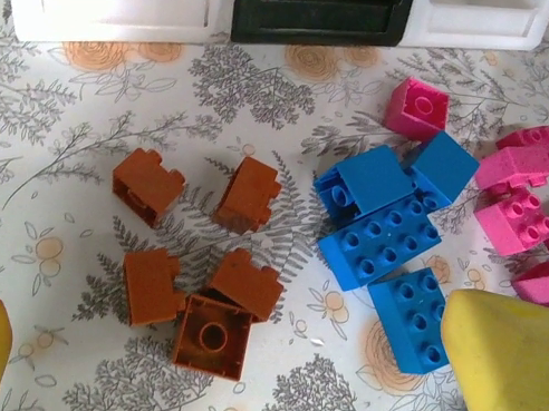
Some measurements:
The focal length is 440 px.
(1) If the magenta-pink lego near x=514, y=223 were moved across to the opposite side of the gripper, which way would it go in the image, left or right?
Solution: Left
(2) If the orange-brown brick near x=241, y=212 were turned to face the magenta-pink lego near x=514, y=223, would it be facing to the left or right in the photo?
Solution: Right
